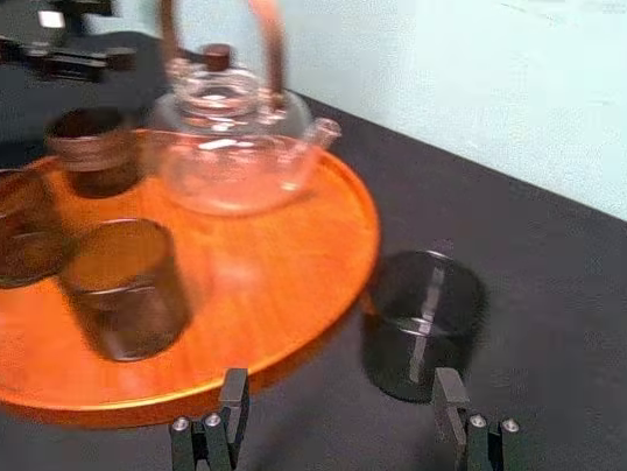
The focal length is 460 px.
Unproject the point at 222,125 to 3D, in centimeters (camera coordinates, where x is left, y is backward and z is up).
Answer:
(6.9, -34.8, 8.3)

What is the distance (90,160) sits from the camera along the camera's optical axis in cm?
38.2

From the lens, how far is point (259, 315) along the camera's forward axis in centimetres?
29.8

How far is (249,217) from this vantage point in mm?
384

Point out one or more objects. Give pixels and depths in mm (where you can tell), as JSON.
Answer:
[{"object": "round orange-brown tray", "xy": [352, 232], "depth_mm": 366}, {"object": "dark smoked glass", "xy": [422, 323]}]

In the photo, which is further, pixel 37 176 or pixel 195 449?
pixel 37 176

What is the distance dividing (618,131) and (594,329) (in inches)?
6.95

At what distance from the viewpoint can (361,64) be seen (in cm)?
52.8

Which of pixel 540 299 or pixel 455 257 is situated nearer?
pixel 540 299

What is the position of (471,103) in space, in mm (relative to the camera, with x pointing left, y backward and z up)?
(-156, -450, 131)

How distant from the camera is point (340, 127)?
20.91 inches

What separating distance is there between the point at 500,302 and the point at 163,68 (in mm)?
602

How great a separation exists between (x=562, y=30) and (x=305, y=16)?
0.993 ft

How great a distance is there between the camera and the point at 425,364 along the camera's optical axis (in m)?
0.227

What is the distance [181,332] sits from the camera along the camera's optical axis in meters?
0.285

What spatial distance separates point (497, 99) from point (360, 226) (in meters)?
0.190

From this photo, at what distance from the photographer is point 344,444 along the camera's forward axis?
0.232m

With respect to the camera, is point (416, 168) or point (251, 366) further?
point (416, 168)
